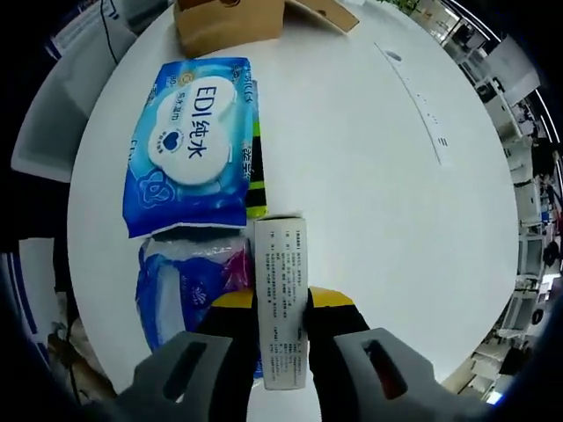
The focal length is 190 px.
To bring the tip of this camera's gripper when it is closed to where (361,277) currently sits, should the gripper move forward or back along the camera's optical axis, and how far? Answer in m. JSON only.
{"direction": "forward", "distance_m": 0.029}

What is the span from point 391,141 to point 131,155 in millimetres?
271

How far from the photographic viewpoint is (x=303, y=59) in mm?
200

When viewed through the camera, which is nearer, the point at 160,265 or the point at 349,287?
the point at 160,265

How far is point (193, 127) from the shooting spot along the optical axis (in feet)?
0.42

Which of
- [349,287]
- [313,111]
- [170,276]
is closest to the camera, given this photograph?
[170,276]

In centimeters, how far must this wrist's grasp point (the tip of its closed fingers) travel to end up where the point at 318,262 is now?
3.6

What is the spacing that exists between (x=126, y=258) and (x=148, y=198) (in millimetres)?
92

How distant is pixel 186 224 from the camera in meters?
0.11

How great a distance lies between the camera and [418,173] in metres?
0.18

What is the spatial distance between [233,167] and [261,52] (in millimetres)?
209

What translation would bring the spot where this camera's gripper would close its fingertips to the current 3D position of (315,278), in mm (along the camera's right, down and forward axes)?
(18, 7, 26)

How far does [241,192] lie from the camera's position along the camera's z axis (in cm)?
12.5

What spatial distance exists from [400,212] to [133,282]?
29.5cm

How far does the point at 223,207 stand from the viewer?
0.12m

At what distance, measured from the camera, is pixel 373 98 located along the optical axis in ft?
0.64

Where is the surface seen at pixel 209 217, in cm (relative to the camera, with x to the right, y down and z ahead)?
(-4.8, 0.6, 11.6)

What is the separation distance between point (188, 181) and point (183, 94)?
0.293ft

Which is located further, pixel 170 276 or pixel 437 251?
pixel 437 251

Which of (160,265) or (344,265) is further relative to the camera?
(344,265)

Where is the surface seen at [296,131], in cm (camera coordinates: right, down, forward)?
(1.4, -7.7, 17.6)

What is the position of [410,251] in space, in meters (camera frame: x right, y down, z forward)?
(0.141, 0.048, 0.164)

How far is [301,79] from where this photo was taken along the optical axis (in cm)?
19.1

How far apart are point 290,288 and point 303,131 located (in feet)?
0.48

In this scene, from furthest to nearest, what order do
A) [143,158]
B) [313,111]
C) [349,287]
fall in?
1. [313,111]
2. [349,287]
3. [143,158]

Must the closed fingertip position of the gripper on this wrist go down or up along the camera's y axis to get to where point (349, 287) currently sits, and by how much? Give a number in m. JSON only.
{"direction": "down", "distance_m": 0.019}

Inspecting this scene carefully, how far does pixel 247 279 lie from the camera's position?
4.55 inches
